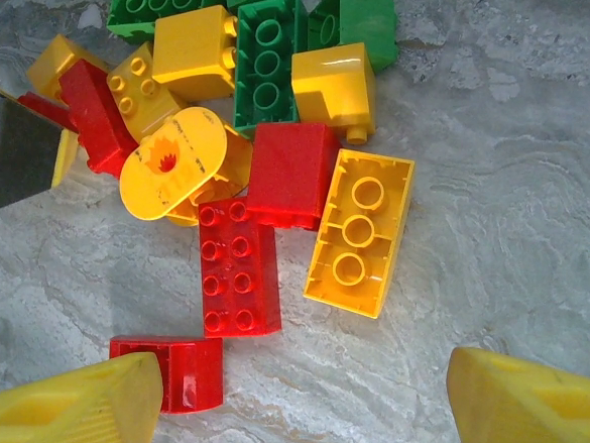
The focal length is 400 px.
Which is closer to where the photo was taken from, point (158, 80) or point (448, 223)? point (448, 223)
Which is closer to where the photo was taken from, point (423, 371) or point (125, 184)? point (423, 371)
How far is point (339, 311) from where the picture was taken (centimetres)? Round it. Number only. 18
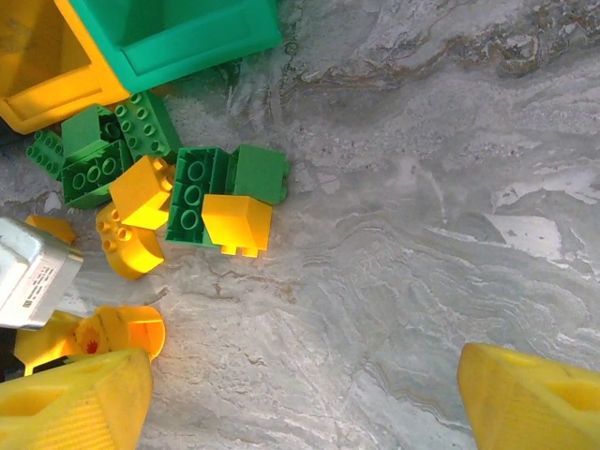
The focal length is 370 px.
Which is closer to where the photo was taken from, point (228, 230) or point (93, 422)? point (93, 422)
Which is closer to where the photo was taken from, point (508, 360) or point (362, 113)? point (508, 360)
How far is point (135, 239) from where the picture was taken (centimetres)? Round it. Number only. 25
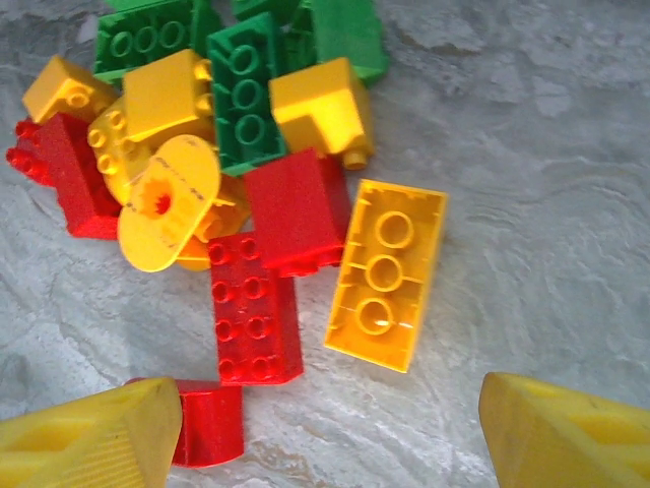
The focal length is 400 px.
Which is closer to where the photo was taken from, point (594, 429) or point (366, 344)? point (594, 429)
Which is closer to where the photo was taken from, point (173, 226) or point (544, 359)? point (544, 359)
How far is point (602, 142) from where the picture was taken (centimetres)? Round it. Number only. 14
